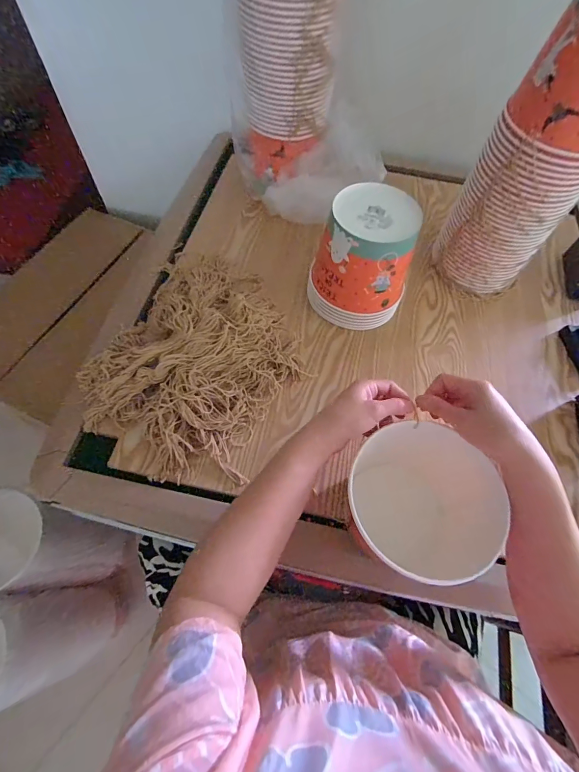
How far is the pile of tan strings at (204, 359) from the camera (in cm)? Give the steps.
Edges: (272, 305), (144, 475)
Real size ≈ 32.7 cm
Apparent size = √((272 - 144)² + (475 - 305)²) = 213 px
Focal length ≈ 360 px
Distance = focal length × real size / apparent size = 360 × 32.7 / 213 = 55.3 cm
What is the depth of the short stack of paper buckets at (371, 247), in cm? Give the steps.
Edges: (389, 185), (341, 327)
Real size ≈ 24.2 cm
Apparent size = √((389 - 341)² + (327 - 185)²) = 150 px
Distance = focal length × real size / apparent size = 360 × 24.2 / 150 = 58.1 cm
